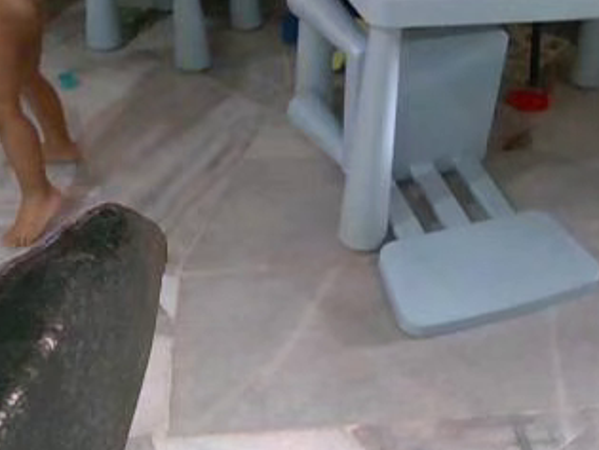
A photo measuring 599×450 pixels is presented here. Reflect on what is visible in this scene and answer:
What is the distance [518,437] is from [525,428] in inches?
0.72

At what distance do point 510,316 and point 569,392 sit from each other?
14.4 centimetres

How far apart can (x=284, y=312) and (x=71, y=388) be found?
1097 millimetres

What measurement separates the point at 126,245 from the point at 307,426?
3.171 feet

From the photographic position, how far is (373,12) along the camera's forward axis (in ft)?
3.343

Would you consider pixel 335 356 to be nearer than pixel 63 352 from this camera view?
No

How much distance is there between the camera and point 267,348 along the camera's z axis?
111.6 cm

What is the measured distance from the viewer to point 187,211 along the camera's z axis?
1.338 meters

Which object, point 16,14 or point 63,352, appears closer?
point 63,352

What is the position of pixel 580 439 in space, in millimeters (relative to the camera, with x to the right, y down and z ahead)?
(370, 282, 992)

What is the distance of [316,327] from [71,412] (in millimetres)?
1077

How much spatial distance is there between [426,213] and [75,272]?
1238 millimetres

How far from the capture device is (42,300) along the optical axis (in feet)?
0.241

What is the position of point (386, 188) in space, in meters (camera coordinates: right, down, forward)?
(0.138, -0.057, 1.197)

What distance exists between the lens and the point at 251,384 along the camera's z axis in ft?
3.510

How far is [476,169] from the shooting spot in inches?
53.08

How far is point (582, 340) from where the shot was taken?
3.636ft

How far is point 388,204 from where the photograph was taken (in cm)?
129.3

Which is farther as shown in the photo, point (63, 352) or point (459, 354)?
point (459, 354)

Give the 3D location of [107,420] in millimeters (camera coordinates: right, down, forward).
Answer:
(-19, 20, 82)

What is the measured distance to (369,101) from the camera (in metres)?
1.100
